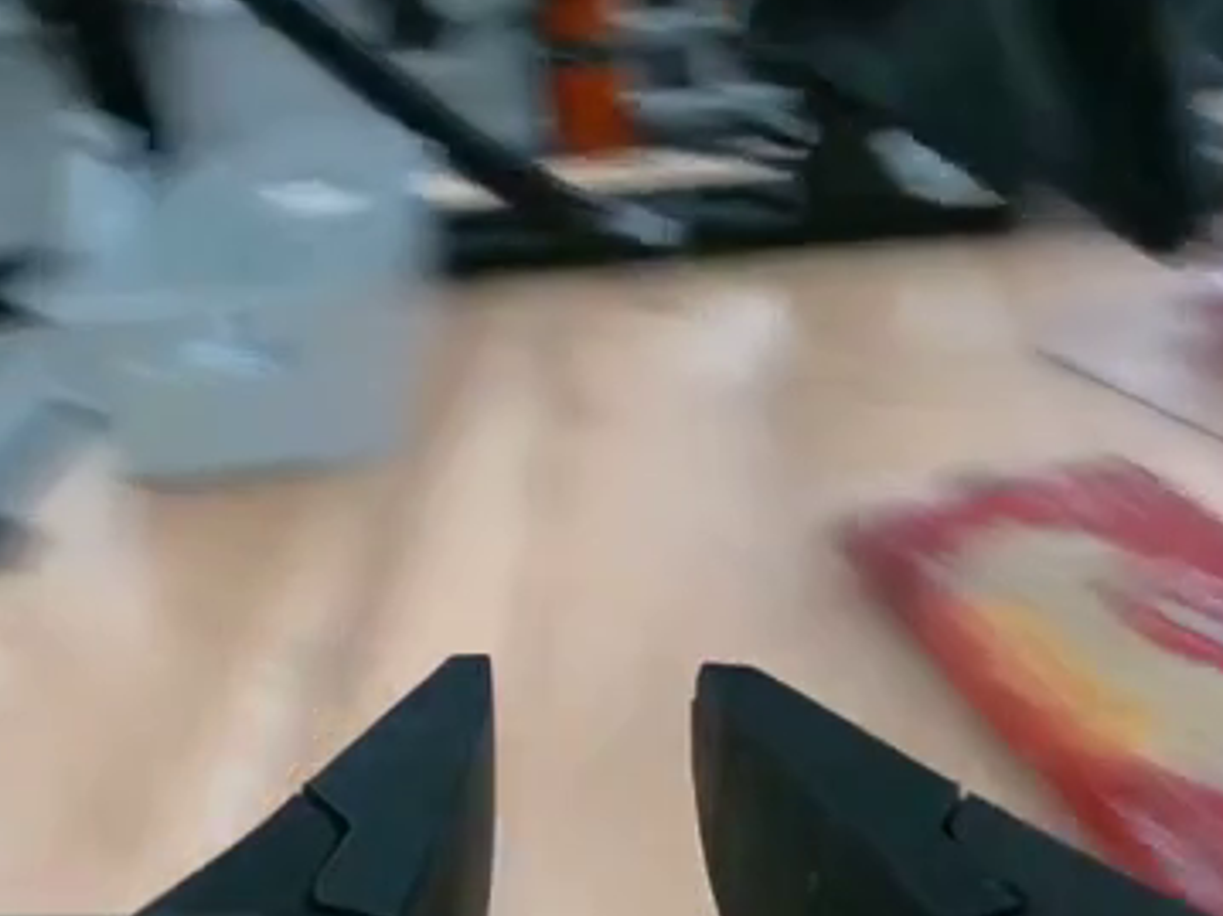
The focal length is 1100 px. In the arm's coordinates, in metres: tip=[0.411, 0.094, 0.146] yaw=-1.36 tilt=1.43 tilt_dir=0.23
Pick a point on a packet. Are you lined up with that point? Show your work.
Packet: pixel (1190, 692)
Going straight down, the gripper lands: below the image
Gap right in the image: about 0.140 m
Gap up in the image: about 0.120 m
Image right, in the arm's axes = (cos(yaw), sin(yaw)) = (cos(-1.36), sin(-1.36)) = (0.209, -0.978)
Image up, in the arm's axes = (-sin(yaw), cos(yaw)) = (0.978, 0.209)
Move = gap right * image right + gap up * image up = 0.140 * (0.209, -0.978) + 0.120 * (0.978, 0.209) = (0.147, -0.112) m
Target = tip + move = (0.411, 0.094) + (0.147, -0.112) = (0.558, -0.018) m
Length of the move = sqrt(0.147^2 + (-0.112)^2) = 0.185 m
Lined up (within 0.02 m)? 0.185 >= 0.02, so no
